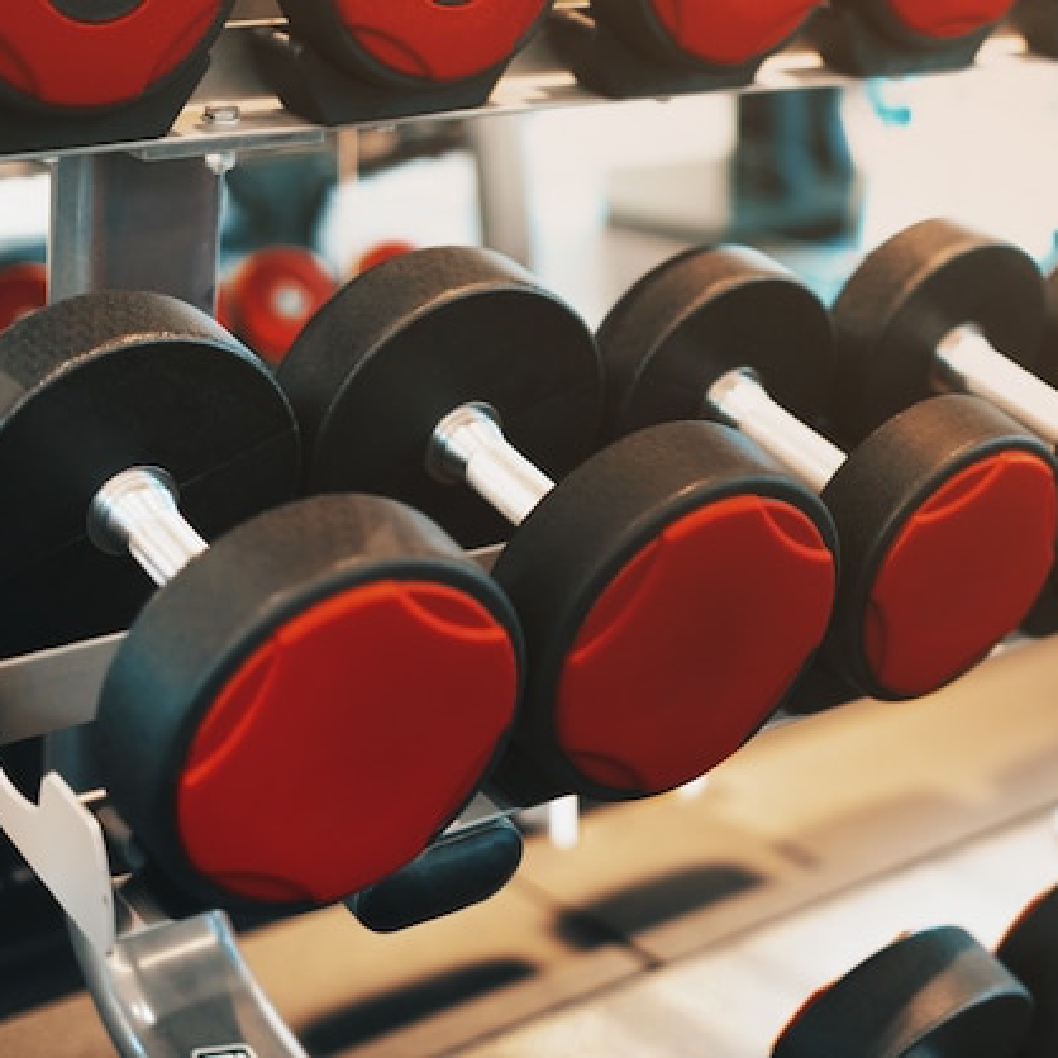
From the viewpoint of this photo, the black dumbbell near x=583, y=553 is 121.8 cm away.
